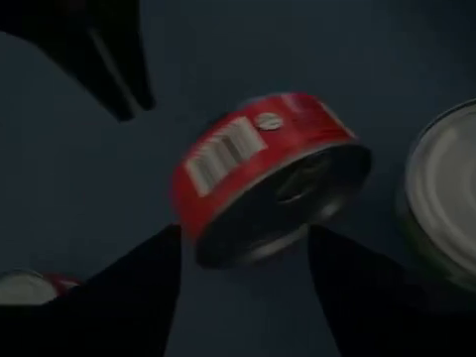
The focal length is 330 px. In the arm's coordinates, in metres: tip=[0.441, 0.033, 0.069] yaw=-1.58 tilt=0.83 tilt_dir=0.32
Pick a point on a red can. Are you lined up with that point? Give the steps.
Red can: pixel (267, 174)
Going straight down, the gripper lands at: (280, 267)
Error right in the picture ≈ 0.011 m (as if seen from straight overhead; perspective puts the point's pixel left of the landing spot)
Error up in the picture ≈ 0.016 m
Picture right, in the arm's axes = (cos(yaw), sin(yaw)) = (cos(-1.58), sin(-1.58)) = (-0.009, -1.000)
Picture up, in the arm's axes = (-sin(yaw), cos(yaw)) = (1.000, -0.009)
Move = error right × picture right + error up × picture up = 0.011 × (-0.009, -1.000) + 0.016 × (1.000, -0.009) = (0.016, -0.011) m
Goal = tip + move = (0.441, 0.033) + (0.016, -0.011) = (0.457, 0.022) m
Distance to move = √(0.016² + (-0.011)²) = 0.019 m
Lined up (within 0.02 m)? 0.019 < 0.02, so yes
